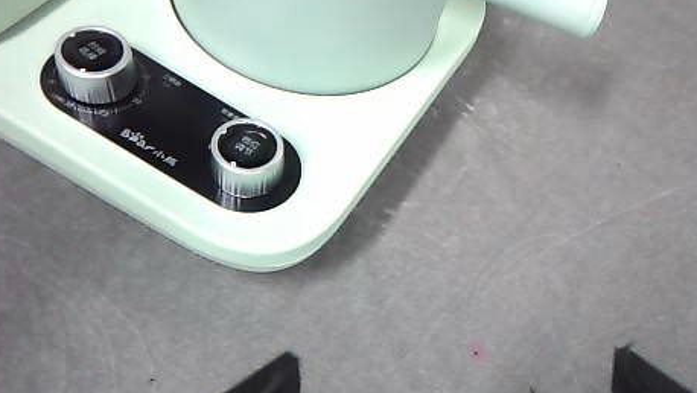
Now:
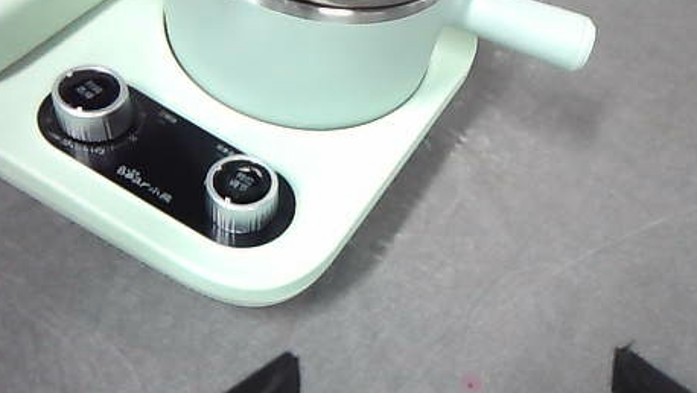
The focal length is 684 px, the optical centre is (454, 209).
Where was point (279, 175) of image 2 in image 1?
[284, 140]
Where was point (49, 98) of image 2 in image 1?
[52, 59]
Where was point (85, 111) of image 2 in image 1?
[89, 73]
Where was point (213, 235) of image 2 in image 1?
[219, 199]
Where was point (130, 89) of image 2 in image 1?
[133, 50]
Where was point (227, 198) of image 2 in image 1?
[232, 162]
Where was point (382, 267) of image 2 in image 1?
[388, 234]
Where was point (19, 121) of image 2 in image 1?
[21, 82]
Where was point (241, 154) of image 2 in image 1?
[246, 118]
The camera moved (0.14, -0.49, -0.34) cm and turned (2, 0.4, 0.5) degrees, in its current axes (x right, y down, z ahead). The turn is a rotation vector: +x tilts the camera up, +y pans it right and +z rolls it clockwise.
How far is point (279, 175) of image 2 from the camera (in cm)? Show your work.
Same point in image 1: (284, 140)
Lens distortion: small
With the camera's turn undone = (284, 140) rotated by (-2, -0.4, -0.5) degrees = (279, 165)
Disparity in y = 165 - 175 = -10 px
Pixels from centre = 165 - 209 = -44 px
Depth = (focal length · move down - pixels from centre · move ahead) / disparity = (684 · (-0.49) - (-44) · (-0.34)) / (-10) = (-335.16 - 14.96) / (-10) = -350.12 / (-10) = 35.0 cm
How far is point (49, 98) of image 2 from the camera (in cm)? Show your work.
Same point in image 1: (52, 59)
Lens distortion: small
With the camera's turn undone = (52, 59) rotated by (-2, -0.4, -0.5) degrees = (47, 87)
Disparity in y = 87 - 98 = -11 px
Pixels from centre = 87 - 209 = -122 px
Depth = (focal length · move down - pixels from centre · move ahead) / disparity = (684 · (-0.49) - (-122) · (-0.34)) / (-11) = (-335.16 - 41.48) / (-11) = -376.64 / (-11) = 34.2 cm
